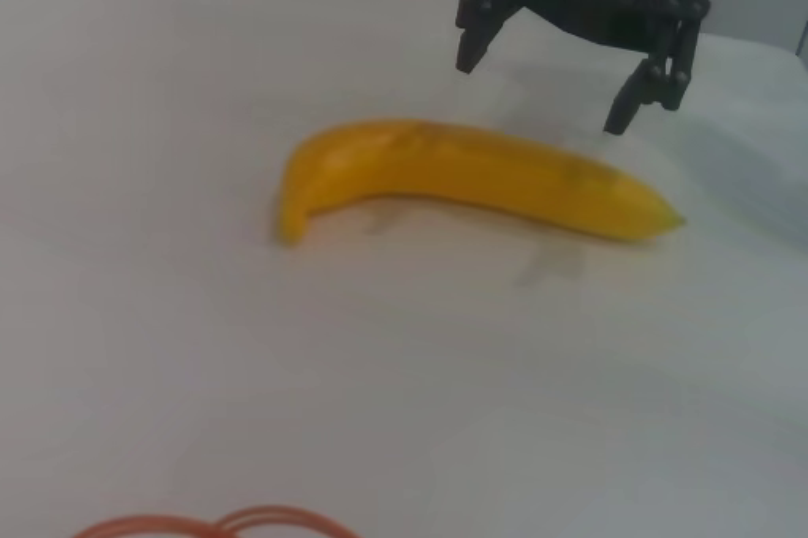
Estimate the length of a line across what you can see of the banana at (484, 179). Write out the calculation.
True size ~ 16.9 cm
Edges: (280, 181), (637, 179)
Size in pixels = sqrt((637 - 280)**2 + (181 - 179)**2) = 357 px
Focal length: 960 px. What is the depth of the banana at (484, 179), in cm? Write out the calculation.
Distance from the camera = focal length * true size / size in pixels = 960 * 16.9 / 357 = 45.4 cm
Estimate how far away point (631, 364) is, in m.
0.372
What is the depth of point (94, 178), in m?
0.478
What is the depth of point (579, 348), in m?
0.379
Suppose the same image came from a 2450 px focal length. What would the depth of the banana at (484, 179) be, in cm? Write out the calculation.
Distance from the camera = focal length * true size / size in pixels = 2450 * 16.9 / 357 = 116.0 cm
